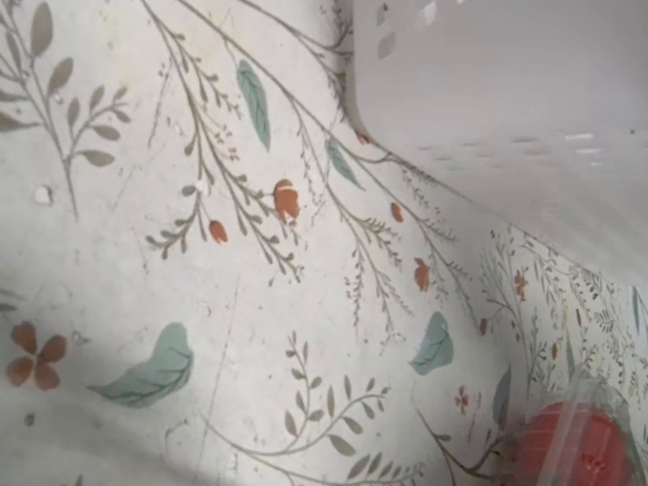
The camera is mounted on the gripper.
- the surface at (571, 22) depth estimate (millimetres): 147
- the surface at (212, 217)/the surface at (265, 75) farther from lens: surface at (265, 75)
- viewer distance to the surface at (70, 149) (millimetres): 115
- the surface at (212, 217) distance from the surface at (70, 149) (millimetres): 40
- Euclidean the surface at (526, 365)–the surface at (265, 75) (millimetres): 192
